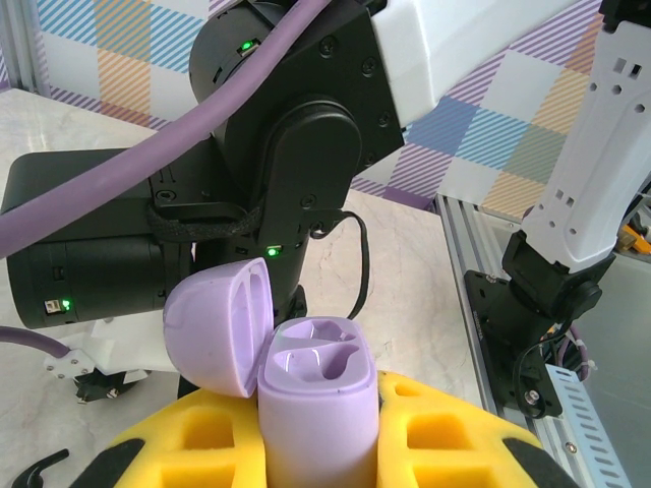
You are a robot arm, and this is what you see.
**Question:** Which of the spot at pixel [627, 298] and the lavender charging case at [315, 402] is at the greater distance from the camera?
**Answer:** It would be the spot at pixel [627, 298].

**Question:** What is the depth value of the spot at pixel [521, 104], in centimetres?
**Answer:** Somewhere near 61.8 cm.

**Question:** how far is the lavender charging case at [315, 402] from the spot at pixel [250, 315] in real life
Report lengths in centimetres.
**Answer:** My estimate is 2.4 cm.

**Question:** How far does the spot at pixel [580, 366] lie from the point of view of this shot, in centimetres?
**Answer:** It's roughly 46.4 cm from the lens.

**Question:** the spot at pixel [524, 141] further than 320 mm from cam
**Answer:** Yes.

